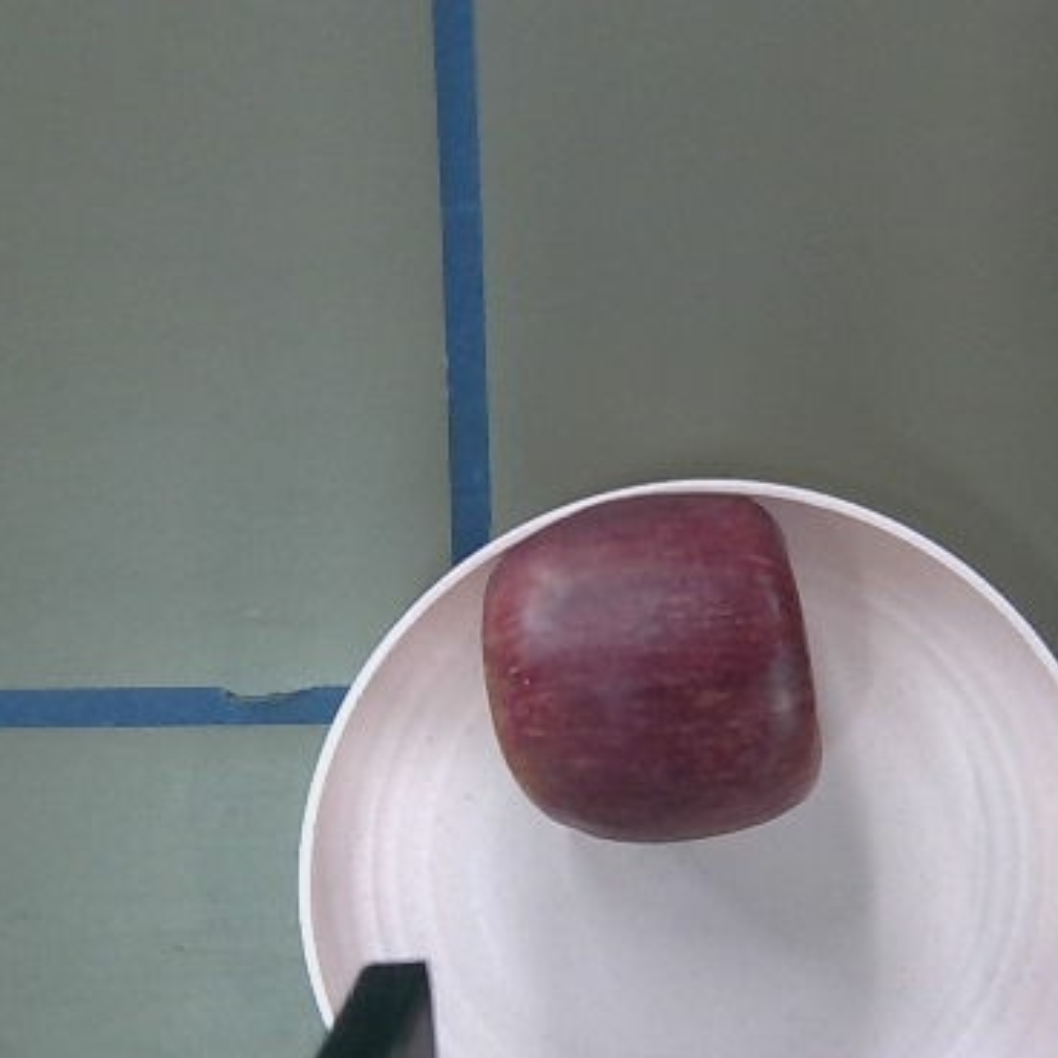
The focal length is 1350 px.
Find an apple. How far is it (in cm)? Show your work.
Location: (645, 633)
Edge pixels: (624, 500), (670, 842)
Size in the image = sqrt((670 - 624)**2 + (842 - 500)**2) = 345 px
Physical size ~ 7.2 cm
Distance = focal length * physical size / size in the image = 1350 * 7.2 / 345 = 28.2 cm
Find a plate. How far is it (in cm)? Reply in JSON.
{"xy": [728, 1056], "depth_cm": 34.8}
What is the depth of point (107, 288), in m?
0.325
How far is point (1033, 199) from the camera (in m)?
0.327
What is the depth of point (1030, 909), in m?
0.336
